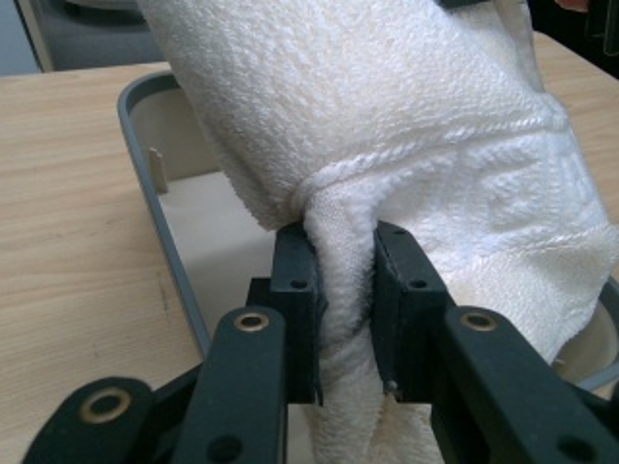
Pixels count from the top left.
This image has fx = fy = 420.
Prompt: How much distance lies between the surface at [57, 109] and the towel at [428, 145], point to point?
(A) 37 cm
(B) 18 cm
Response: A

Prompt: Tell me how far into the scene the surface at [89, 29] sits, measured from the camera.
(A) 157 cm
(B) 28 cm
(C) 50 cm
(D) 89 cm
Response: A

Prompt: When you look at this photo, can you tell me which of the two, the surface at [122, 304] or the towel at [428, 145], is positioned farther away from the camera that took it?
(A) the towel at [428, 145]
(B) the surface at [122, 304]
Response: B

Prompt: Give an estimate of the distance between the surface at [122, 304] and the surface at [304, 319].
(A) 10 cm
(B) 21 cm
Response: B

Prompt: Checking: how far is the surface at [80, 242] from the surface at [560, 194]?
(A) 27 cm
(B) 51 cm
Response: A

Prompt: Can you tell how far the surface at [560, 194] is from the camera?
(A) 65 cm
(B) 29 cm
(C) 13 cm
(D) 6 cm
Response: C

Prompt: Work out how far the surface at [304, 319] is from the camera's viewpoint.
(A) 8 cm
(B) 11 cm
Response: A

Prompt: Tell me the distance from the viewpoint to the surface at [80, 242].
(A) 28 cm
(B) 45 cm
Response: A

